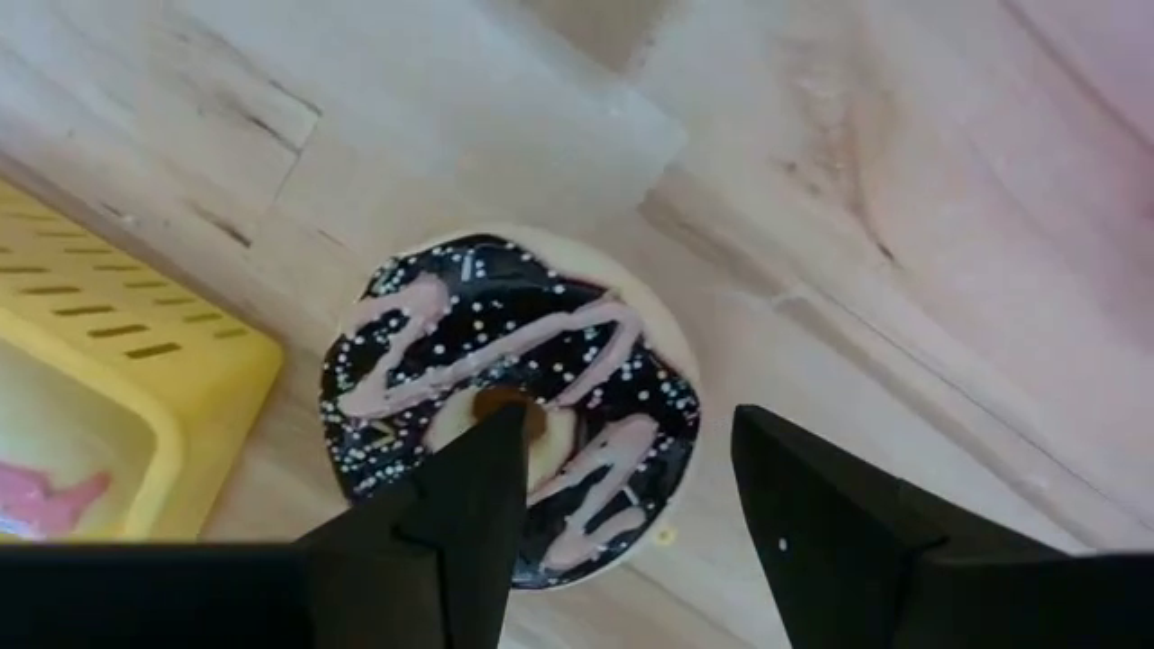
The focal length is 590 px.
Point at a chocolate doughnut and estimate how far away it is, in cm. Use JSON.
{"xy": [482, 330], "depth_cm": 11.0}
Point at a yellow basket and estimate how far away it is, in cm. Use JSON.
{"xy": [137, 372], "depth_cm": 9.2}
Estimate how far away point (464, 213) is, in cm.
13.7
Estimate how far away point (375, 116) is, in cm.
13.3
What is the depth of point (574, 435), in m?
0.114
